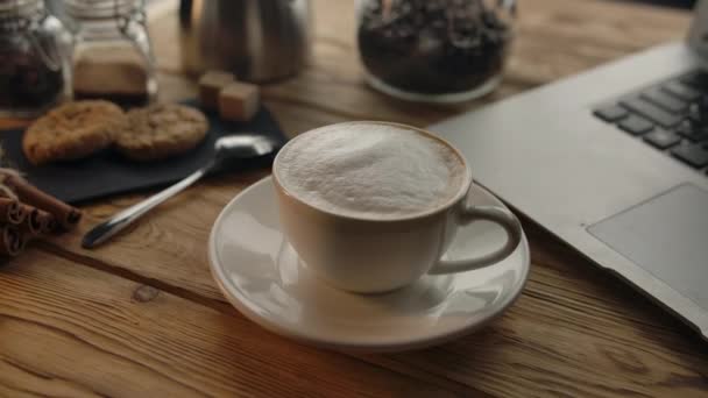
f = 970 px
[INFO] the white coffee cup at 389,236 - width: 7.7 centimeters
[INFO] est. length of the cappuccino at 369,171: 9.0 centimeters
[INFO] the chocolate chip cookie at 72,132 z distance from camera: 57.1 centimeters
[INFO] farther from viewpoint the white saucer at 353,314 vs the metal spoon at 221,157: the metal spoon
[INFO] the white coffee cup at 389,236 span: 10.8 centimeters
[INFO] true length of the chocolate chip cookie at 72,132: 6.4 centimeters
[INFO] the white saucer at 353,314 max extent: 14.4 centimeters
